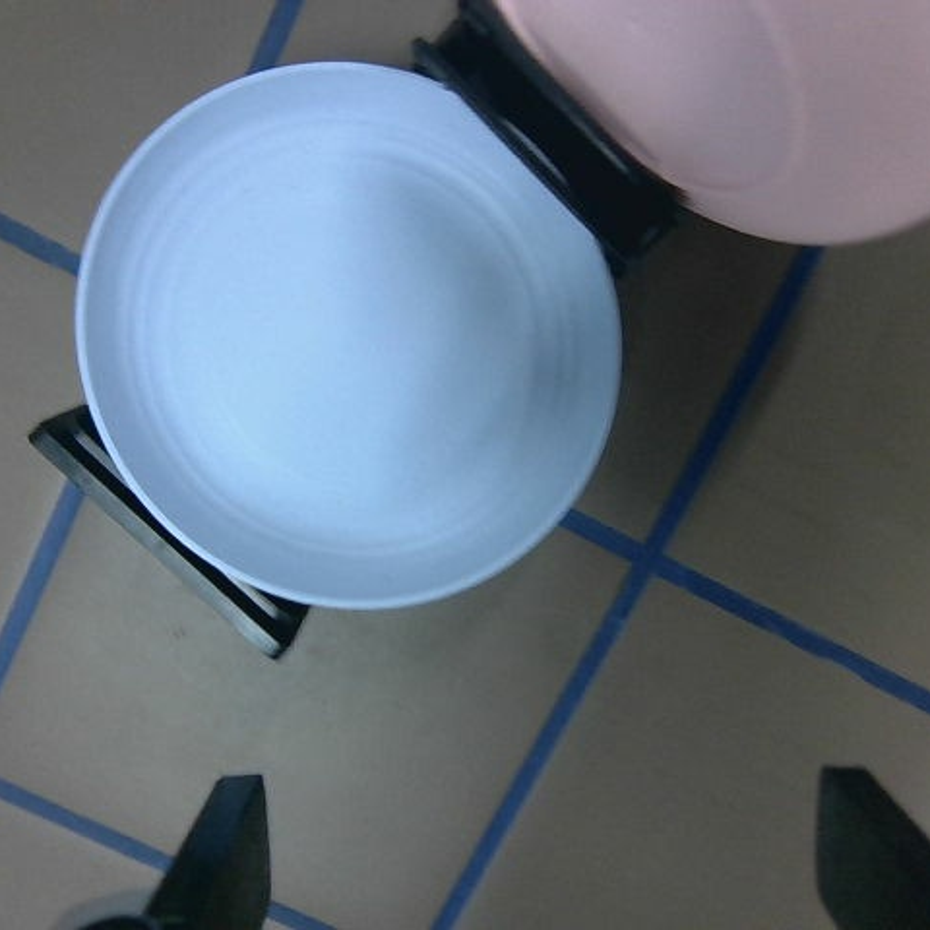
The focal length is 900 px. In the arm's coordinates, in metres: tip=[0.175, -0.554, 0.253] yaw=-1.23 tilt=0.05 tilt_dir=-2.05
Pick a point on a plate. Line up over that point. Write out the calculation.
Plate: at (351, 324)
Where the gripper would land: (483, 540)
Gap right in the picture: about -0.050 m
Gap up in the picture: about 0.086 m
Picture right, in the arm's axes = (cos(yaw), sin(yaw)) = (cos(-1.23), sin(-1.23)) = (0.334, -0.942)
Picture up, in the arm's axes = (-sin(yaw), cos(yaw)) = (0.942, 0.334)
Move = gap right * picture right + gap up * picture up = -0.050 * (0.334, -0.942) + 0.086 * (0.942, 0.334) = (0.064, 0.076) m
Goal = tip + move = (0.175, -0.554) + (0.064, 0.076) = (0.239, -0.478) m
Length of the move = sqrt(0.064^2 + 0.076^2) = 0.099 m
Lined up before moving (within 0.02 m)? 0.099 >= 0.02, so no
